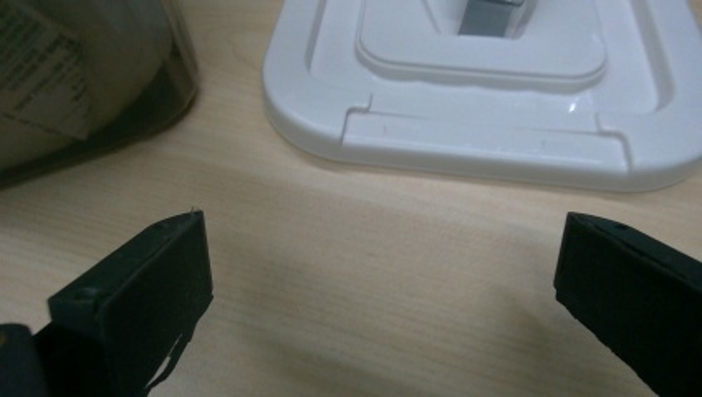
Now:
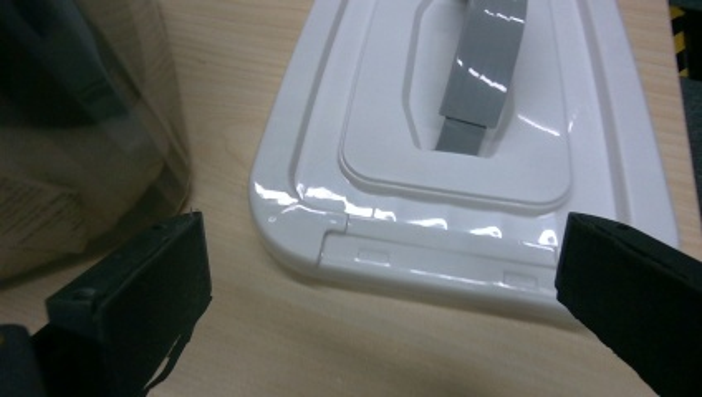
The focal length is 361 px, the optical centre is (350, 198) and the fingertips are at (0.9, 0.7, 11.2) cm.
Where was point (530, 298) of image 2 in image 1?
[571, 167]
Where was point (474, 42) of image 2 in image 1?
out of view
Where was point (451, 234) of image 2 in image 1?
[481, 111]
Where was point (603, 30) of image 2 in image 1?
out of view
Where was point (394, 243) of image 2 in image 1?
[421, 123]
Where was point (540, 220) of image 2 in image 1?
[576, 96]
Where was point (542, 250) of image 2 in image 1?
[581, 120]
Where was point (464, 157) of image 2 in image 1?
[489, 40]
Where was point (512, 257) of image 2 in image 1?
[550, 128]
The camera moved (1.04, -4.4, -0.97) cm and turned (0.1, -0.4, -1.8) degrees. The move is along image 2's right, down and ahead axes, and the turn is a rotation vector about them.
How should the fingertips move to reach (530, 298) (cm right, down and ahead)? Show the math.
In image 1: (571, 167)
Lens distortion: small
Without the rotation = (571, 167) rotated by (-0.1, 0.4, 1.8) degrees = (575, 175)
Disparity in y = 175 - 298 = -123 px
Pixels from centre = 175 - 198 = -23 px
Depth = (focal length * move down - pixels from centre * move ahead) / disparity = (361 * (-4.4) - (-23) * (-0.97)) / (-123) = (-1588.4 - 22.31) / (-123) = -1610.71 / (-123) = 13.1 cm
Right of the camera = (x - centre x) * depth / focal length = (530 - 350) * 13.1 / 361 = 6.5 cm
Down from the camera = (y - centre y) * depth / focal length = (298 - 198) * 13.1 / 361 = 3.6 cm
Offset = (right, down, depth) - fingertips = (6.5, 3.6, 13.1) - (0.9, 0.7, 11.2) = (5.6, 2.9, 1.9) cm
Is that point where the fingertips would close? no
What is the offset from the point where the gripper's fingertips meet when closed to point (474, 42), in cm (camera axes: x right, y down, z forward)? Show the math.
In image 1: out of view, so can't triangulate
Depth by eye ≈ 14.6 cm
Right of the camera = (x - centre x) * depth / focal length = (474 - 350) * 14.6 / 361 = 5.0 cm
Down from the camera = (y - centre y) * depth / focal length = (42 - 198) * 14.6 / 361 = -6.3 cm
Offset = (right, down, depth) - fingertips = (5.0, -6.3, 14.6) - (0.9, 0.7, 11.2) = (4.1, -7.0, 3.4) cm
Is that point where the fingertips would close? no
